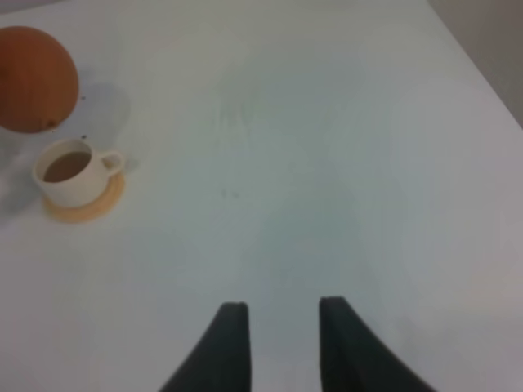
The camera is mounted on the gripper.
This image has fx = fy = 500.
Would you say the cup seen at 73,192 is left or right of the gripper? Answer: left
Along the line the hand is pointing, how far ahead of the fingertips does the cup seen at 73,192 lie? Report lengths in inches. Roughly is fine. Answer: 13
